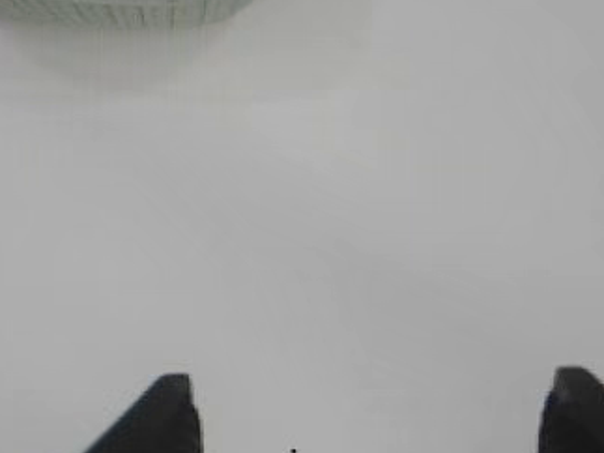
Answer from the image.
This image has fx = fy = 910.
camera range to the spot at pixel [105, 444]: 9.9 cm
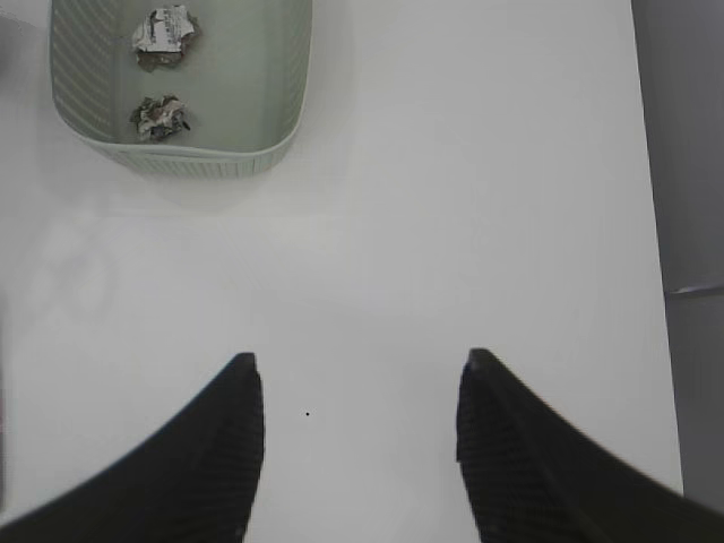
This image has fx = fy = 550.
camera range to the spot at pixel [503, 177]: 46.6 cm
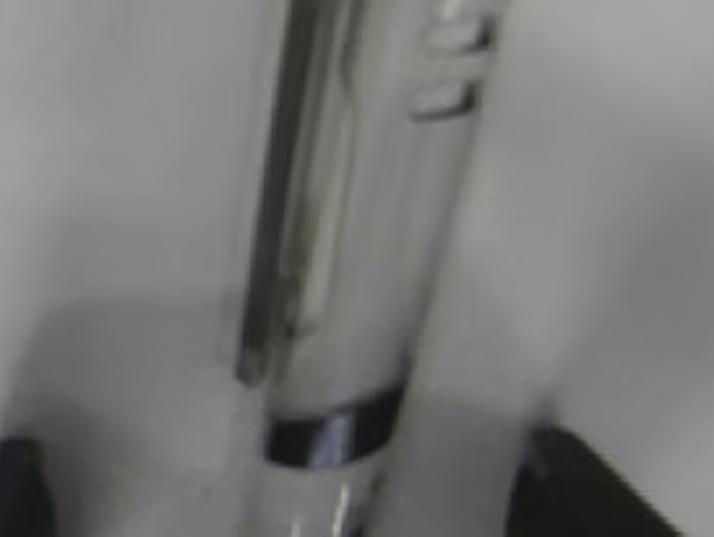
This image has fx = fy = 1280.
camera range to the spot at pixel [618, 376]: 12.0 cm
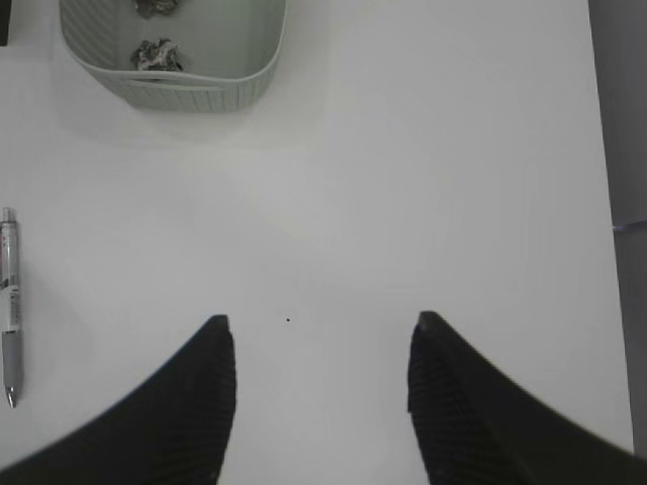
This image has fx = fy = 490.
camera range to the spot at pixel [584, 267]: 45.3 cm
